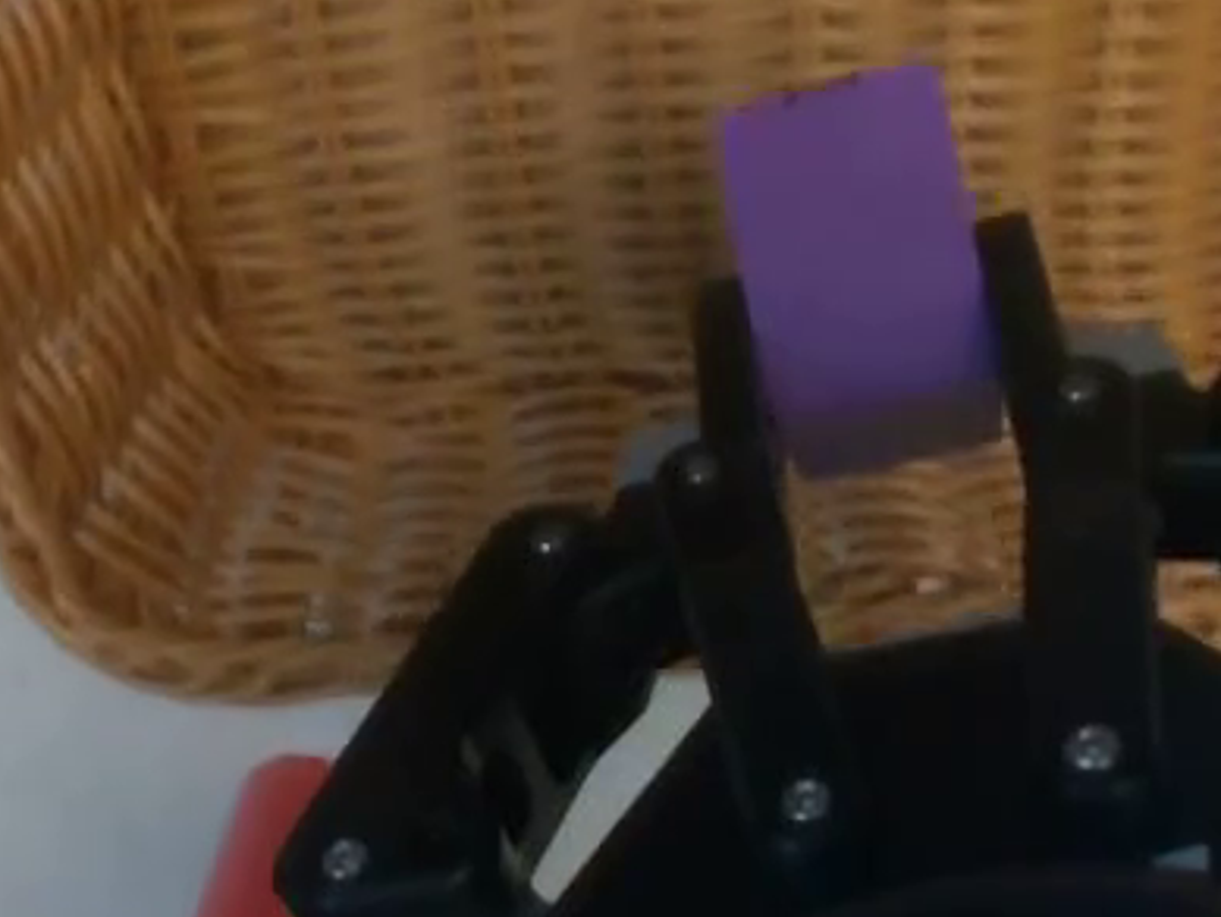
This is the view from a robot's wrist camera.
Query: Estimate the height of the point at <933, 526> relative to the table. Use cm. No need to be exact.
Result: Its height is 4 cm.
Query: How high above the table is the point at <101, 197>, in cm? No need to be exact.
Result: It's 2 cm up.
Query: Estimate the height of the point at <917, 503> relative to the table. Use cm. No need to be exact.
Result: Its height is 3 cm.
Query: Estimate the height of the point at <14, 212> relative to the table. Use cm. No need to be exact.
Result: Its height is 4 cm.
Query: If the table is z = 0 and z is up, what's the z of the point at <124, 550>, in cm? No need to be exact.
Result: Its height is 4 cm.
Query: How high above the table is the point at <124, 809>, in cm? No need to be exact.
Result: It's 0 cm up.
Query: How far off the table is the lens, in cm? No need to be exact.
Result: It's 32 cm up.
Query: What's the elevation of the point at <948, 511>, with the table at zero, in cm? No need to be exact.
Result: It's 3 cm up.
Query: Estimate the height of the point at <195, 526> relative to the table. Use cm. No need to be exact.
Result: It's 3 cm up.
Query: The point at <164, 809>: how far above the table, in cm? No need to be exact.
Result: It's 0 cm up.
